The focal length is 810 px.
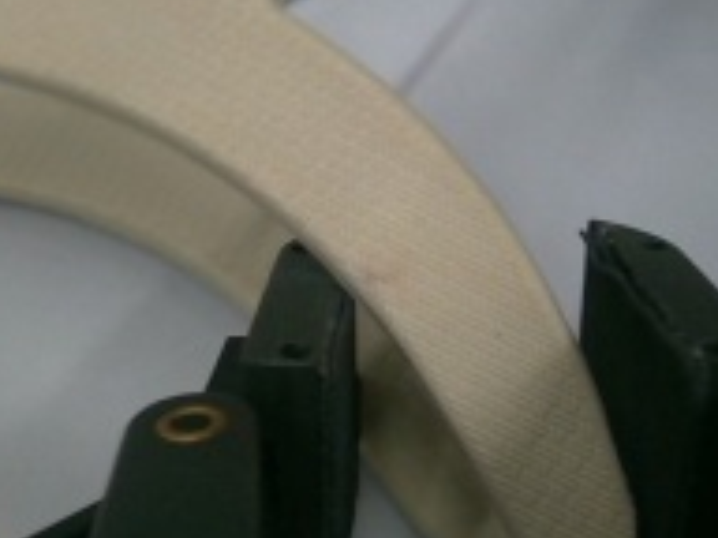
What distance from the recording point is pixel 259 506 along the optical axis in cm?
5.9

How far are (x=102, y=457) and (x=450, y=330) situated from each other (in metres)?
0.055

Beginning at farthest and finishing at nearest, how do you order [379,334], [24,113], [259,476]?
[24,113], [379,334], [259,476]

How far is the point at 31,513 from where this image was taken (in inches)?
4.22

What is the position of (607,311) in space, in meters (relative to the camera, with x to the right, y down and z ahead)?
(0.027, 0.005, 0.088)

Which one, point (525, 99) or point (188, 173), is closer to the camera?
point (188, 173)

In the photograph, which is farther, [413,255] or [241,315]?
[241,315]

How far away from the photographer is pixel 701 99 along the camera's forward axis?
0.137 meters

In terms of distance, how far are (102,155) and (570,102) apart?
7.6 cm

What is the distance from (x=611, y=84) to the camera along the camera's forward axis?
13.7 cm

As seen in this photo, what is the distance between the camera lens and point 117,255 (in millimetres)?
120

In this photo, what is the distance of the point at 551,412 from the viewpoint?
84mm

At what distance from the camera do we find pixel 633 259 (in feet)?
0.284

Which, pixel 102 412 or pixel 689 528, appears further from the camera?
pixel 102 412

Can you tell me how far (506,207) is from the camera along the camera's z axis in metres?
0.128

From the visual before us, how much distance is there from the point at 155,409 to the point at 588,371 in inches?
1.96

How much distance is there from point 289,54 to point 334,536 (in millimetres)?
46

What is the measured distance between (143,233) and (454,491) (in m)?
0.054

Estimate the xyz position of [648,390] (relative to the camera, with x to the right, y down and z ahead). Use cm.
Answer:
(2.8, 1.2, 7.9)

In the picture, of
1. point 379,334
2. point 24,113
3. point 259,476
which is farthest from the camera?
point 24,113

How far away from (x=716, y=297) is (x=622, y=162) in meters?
0.057

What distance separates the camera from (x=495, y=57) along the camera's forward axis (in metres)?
0.138

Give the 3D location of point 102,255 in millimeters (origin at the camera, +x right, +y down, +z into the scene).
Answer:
(-38, -2, 121)
